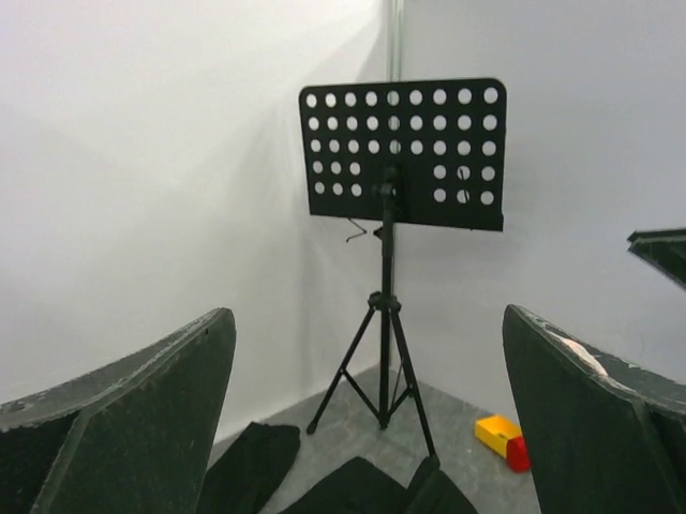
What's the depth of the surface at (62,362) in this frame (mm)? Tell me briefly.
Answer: Around 758 mm.
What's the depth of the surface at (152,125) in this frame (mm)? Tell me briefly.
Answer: Around 785 mm.
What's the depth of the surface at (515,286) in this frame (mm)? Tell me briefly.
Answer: Around 979 mm.
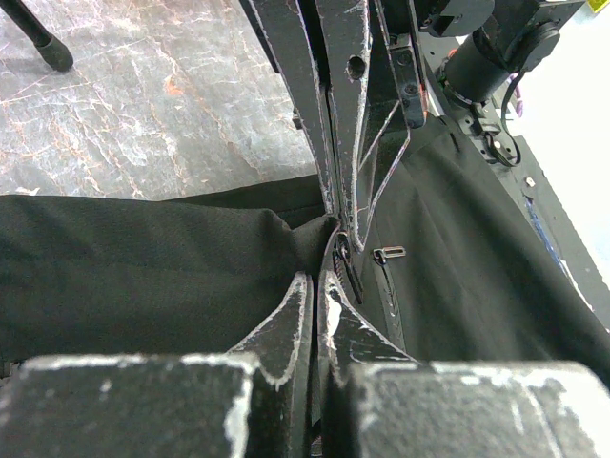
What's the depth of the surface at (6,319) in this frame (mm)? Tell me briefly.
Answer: Around 242 mm.
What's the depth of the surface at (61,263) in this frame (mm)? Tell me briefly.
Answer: Around 258 mm.
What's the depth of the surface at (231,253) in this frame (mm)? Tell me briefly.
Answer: Around 285 mm.
